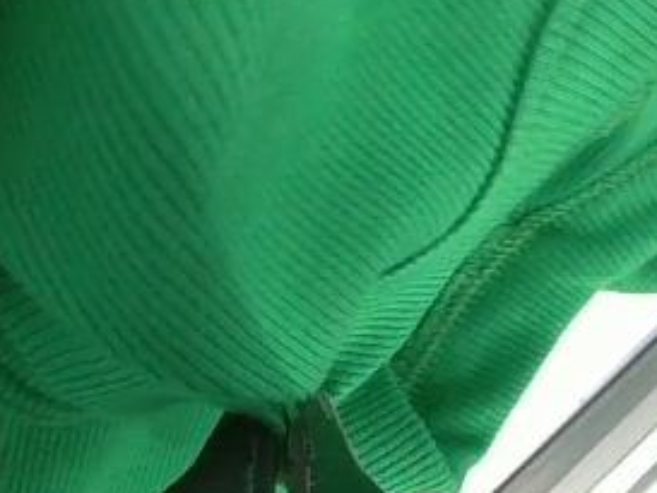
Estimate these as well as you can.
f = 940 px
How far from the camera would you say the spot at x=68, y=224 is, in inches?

3.8 in

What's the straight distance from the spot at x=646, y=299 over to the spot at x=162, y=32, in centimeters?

18.3 cm

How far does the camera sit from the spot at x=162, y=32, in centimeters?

8.6 cm

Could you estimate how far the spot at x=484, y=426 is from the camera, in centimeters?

16.7 cm

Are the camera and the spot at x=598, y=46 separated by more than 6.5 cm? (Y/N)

Y

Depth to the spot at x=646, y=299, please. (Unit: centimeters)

23.9 cm

